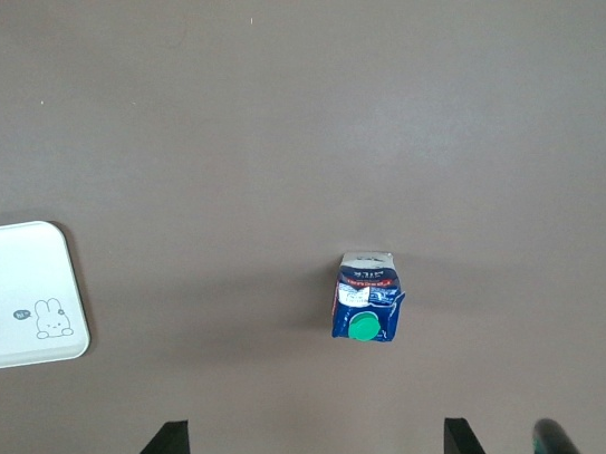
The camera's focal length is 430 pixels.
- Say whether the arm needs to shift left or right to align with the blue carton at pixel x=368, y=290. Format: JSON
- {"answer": "right"}
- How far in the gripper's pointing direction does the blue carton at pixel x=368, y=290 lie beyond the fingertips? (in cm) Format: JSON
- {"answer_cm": 29.8}
